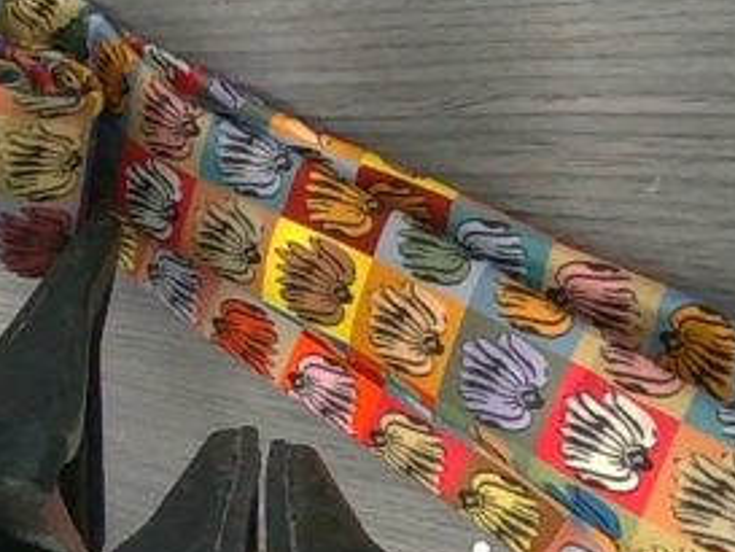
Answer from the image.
Operator: Estimate the distance from the camera to point (76, 173).
Robot: 25.4 centimeters
Operator: Which is nearer in depth, point (162, 383) or point (531, 181)?
Robot: Point (531, 181)
Operator: Farther one, point (246, 359) or point (491, 308)?
Robot: Point (246, 359)
Operator: Give me the depth of point (302, 68).
Robot: 24.7 centimeters
Operator: Under 56 centimeters from the camera, point (273, 117)? Reply YES or NO.
Robot: YES
